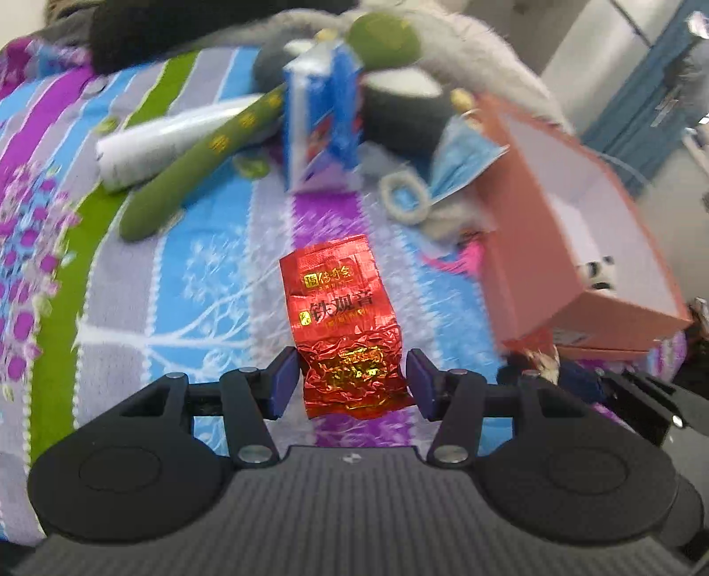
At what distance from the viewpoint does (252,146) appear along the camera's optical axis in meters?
0.351

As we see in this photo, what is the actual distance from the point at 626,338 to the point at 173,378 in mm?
428

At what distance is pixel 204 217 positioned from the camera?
0.937ft

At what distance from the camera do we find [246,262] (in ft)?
0.898

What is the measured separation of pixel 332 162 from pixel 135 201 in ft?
0.633

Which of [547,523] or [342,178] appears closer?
[547,523]

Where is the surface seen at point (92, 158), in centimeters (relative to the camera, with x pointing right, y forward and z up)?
(-29.8, 27.1, 13.6)

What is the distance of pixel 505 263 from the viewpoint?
0.315 m

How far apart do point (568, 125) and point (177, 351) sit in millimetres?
1245

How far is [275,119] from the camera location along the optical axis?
30.8 cm

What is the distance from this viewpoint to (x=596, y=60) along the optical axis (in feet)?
4.313

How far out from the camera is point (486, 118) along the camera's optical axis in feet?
1.241

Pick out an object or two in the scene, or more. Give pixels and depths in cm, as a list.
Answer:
- bedspread (213, 283): 25.4 cm
- red foil packet (341, 318): 15.7 cm

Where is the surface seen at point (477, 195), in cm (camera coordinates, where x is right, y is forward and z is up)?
(15.1, 38.1, 10.3)

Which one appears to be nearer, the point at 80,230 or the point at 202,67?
the point at 80,230

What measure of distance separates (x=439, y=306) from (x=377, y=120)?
0.230 metres

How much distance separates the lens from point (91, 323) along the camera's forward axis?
193 millimetres
